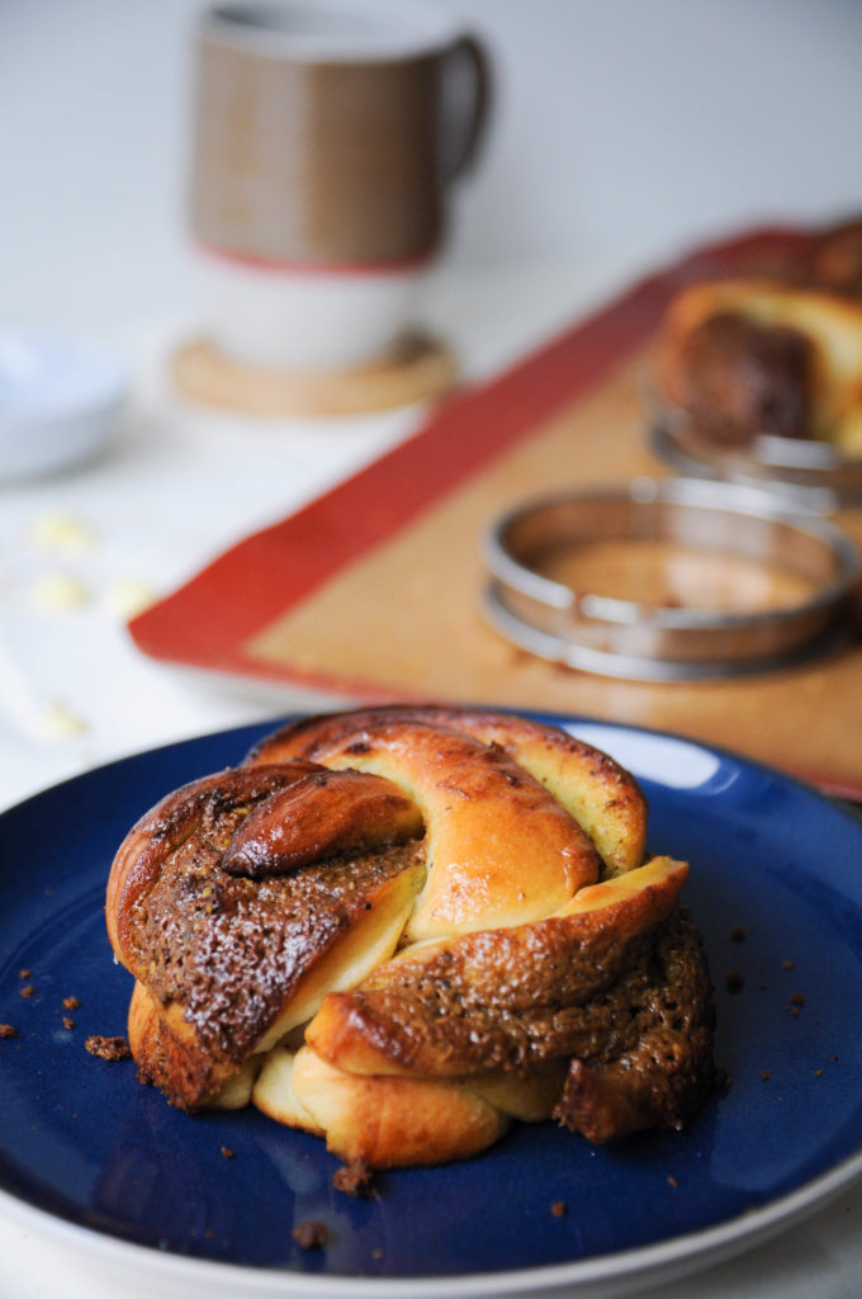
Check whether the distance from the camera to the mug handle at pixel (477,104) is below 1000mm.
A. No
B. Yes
B.
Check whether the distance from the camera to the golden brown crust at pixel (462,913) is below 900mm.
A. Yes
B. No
A.
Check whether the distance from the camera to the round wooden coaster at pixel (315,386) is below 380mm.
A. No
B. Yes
A.
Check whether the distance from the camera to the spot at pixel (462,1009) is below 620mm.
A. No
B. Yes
B.
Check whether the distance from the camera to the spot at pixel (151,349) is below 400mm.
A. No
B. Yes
A.
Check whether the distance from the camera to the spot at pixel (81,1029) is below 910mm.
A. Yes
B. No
A.
